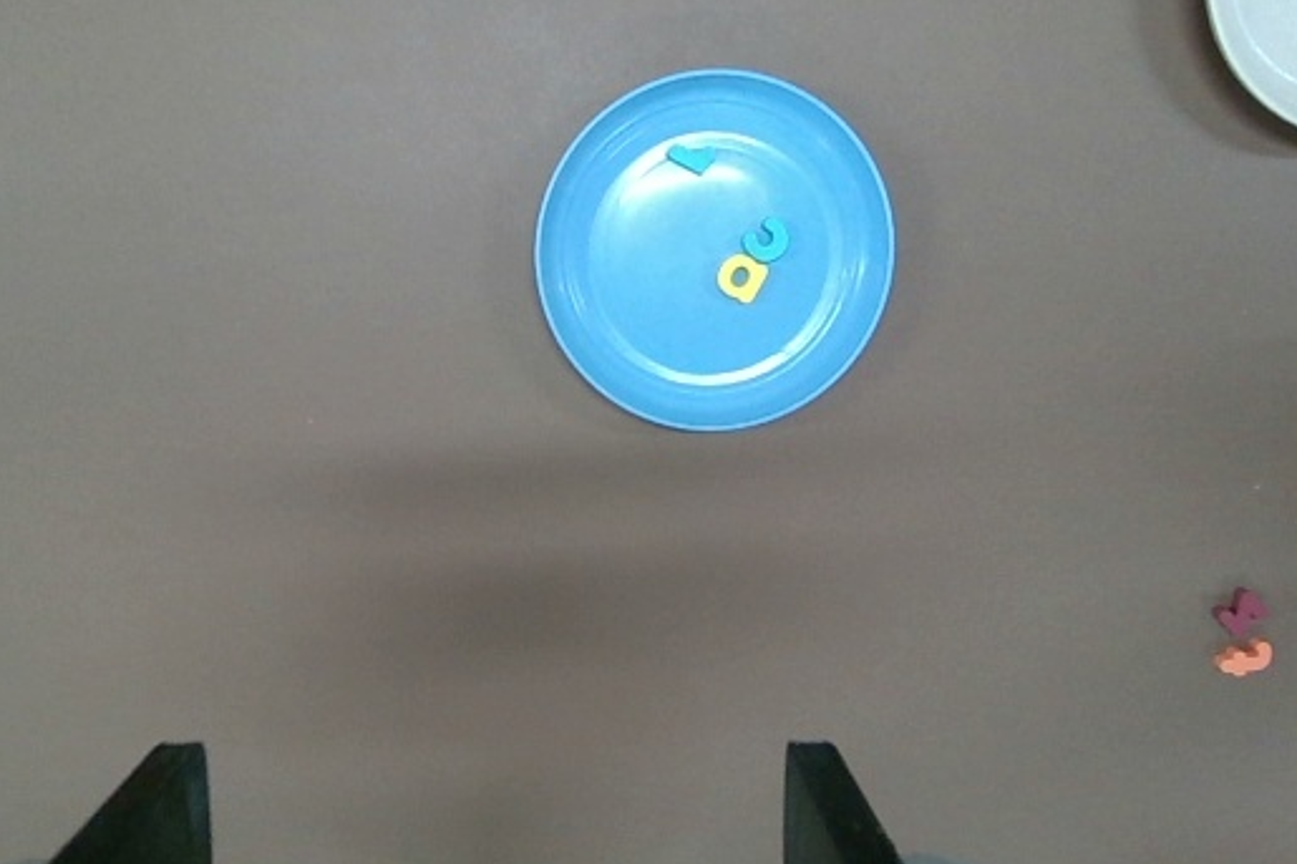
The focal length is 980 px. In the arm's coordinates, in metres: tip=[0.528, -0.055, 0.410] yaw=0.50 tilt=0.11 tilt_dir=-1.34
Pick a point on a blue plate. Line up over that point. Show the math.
Blue plate: pixel (719, 167)
Spot straight below the gripper: (564, 364)
Offset right in the picture: about 0.089 m
Offset up in the picture: about 0.110 m
Picture right, in the arm's axes = (cos(yaw), sin(yaw)) = (cos(0.50), sin(0.50)) = (0.878, 0.479)
Picture up, in the arm's axes = (-sin(yaw), cos(yaw)) = (-0.479, 0.878)
Move = offset right * picture right + offset up * picture up = 0.089 * (0.878, 0.479) + 0.110 * (-0.479, 0.878) = (0.025, 0.139) m
Target = tip + move = (0.528, -0.055) + (0.025, 0.139) = (0.553, 0.084) m
Length of the move = sqrt(0.025^2 + 0.139^2) = 0.141 m
Lined up before moving (within 0.02 m)? 0.141 >= 0.02, so no
